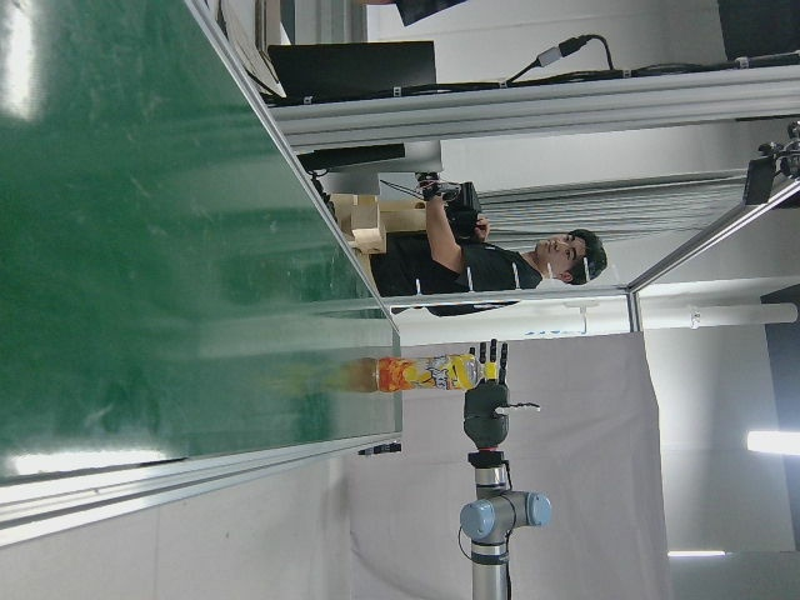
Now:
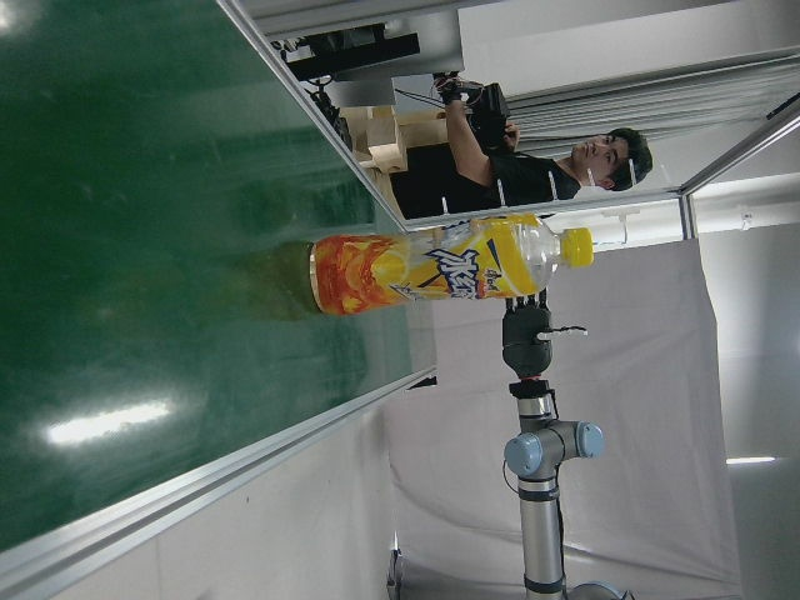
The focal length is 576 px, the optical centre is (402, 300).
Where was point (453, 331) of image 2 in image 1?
[419, 404]
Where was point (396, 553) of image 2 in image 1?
out of view
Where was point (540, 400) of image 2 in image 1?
[496, 470]
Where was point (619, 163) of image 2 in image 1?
[577, 259]
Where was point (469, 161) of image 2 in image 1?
[443, 249]
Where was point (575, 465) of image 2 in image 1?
[526, 538]
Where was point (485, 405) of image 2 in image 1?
[445, 476]
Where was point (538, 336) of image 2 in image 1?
[496, 410]
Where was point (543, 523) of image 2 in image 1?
[492, 586]
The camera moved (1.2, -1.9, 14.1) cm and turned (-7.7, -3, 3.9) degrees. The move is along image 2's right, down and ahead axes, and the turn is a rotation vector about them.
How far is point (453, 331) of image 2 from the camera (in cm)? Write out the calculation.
In image 1: (419, 404)
Lens distortion: small
With the camera's turn undone = (419, 404) rotated by (7.7, 3, -3.9) degrees = (453, 323)
Disparity in y = 323 − 331 = -8 px, too small to triangulate
Depth ≈ 175.9 cm
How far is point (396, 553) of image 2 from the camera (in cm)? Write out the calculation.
In image 1: out of view, so can't triangulate
Depth ≈ 173.4 cm
